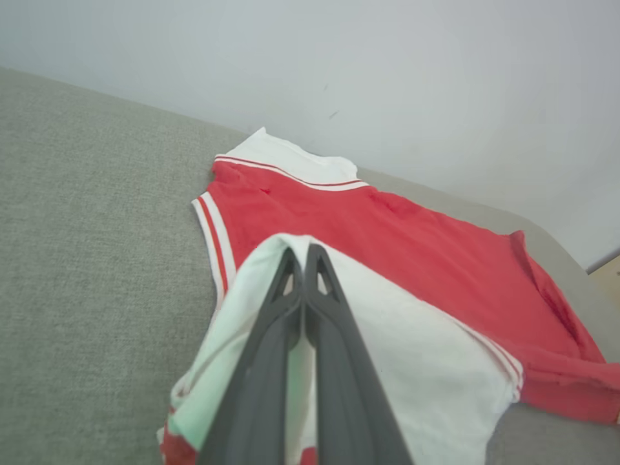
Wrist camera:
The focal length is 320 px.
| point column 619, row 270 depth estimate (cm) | 108.7 |
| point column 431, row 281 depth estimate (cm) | 29.7 |
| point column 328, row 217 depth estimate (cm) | 28.6 |
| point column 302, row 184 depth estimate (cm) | 30.4 |
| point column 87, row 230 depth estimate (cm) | 16.9 |
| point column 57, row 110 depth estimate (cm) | 23.5 |
